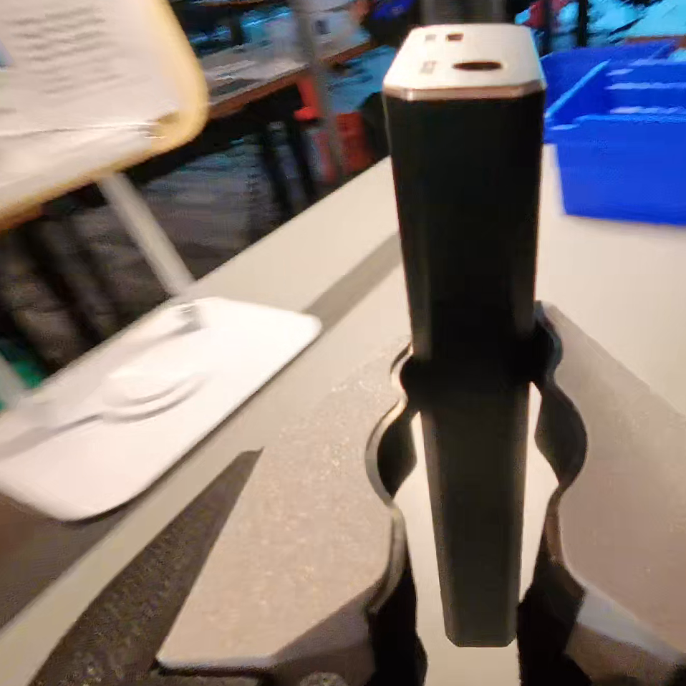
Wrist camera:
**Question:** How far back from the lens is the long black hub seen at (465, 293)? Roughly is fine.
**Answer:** 0.10m or so.

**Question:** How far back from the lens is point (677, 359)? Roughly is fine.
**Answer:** 0.36m or so.

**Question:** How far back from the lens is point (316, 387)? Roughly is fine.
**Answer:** 0.44m or so.

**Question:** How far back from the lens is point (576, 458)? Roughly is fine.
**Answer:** 0.09m or so.

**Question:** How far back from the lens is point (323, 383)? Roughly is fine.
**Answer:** 0.45m or so.

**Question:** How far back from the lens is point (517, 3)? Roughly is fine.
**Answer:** 2.47m or so.

